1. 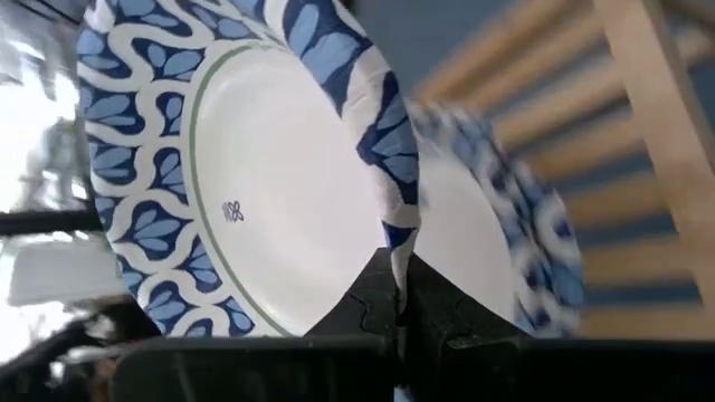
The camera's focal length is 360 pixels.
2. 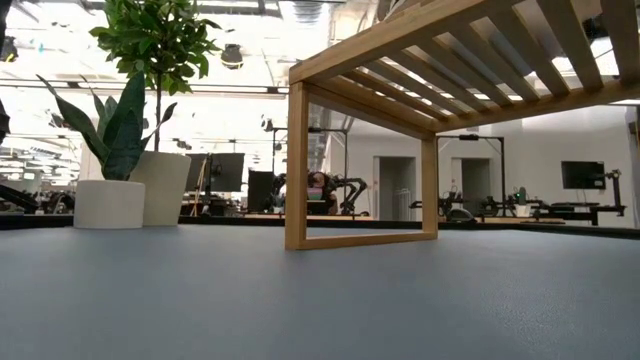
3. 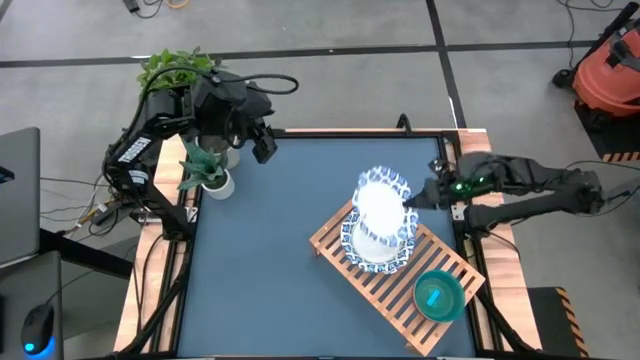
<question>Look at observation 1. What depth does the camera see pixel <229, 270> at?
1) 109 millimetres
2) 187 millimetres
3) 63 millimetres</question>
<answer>2) 187 millimetres</answer>
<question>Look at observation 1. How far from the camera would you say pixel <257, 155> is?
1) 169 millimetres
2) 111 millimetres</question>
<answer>1) 169 millimetres</answer>
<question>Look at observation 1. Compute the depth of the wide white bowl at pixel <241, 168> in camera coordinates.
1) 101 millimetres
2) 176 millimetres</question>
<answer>2) 176 millimetres</answer>
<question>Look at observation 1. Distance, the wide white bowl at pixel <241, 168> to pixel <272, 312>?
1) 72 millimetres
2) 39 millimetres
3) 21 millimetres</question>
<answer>1) 72 millimetres</answer>
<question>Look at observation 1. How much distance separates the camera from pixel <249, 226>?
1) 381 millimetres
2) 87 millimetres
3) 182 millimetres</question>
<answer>3) 182 millimetres</answer>
